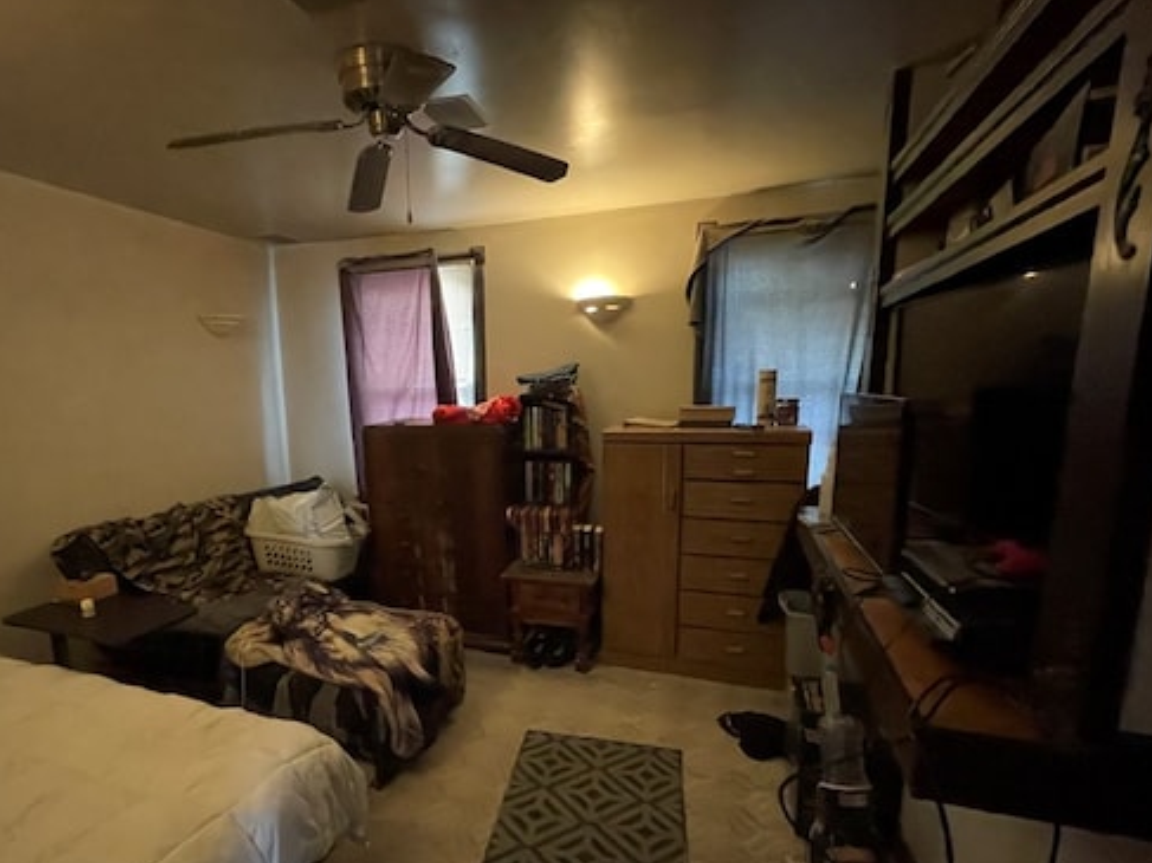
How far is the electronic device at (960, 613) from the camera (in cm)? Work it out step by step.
Opposite edges: (905, 582), (1038, 582)
True size ≈ 18.9 cm
Size in the image = 1038 - 905 = 133 px
Focal length ≈ 640 px
Depth = focal length * true size / size in the image = 640 * 18.9 / 133 = 90.9 cm
